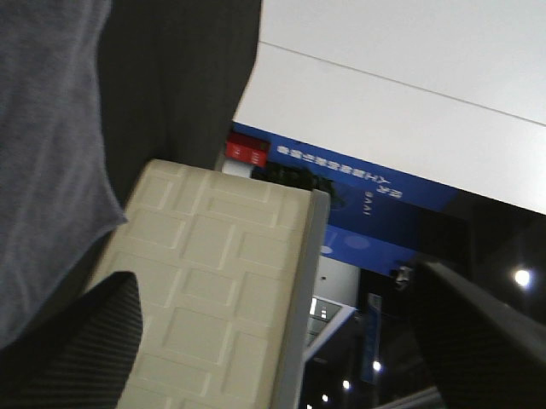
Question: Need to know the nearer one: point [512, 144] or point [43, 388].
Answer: point [43, 388]

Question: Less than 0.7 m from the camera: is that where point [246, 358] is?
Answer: yes

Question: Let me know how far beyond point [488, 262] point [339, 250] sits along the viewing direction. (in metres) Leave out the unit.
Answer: 1.838

